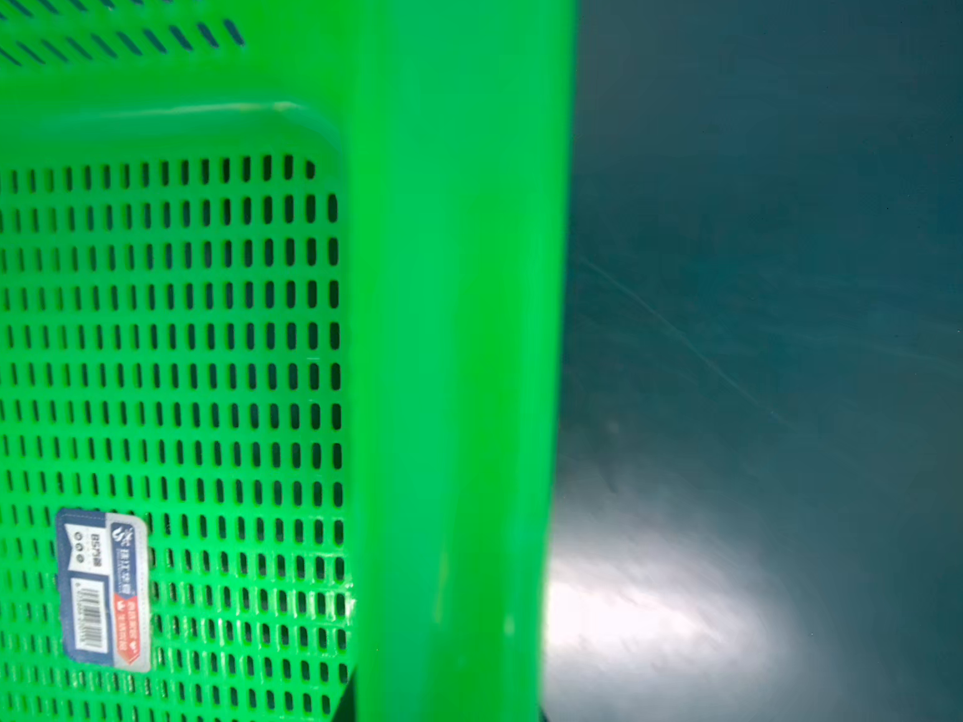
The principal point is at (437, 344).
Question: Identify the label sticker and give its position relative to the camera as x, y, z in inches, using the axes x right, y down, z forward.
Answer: (-4.3, 2.1, 5.4)

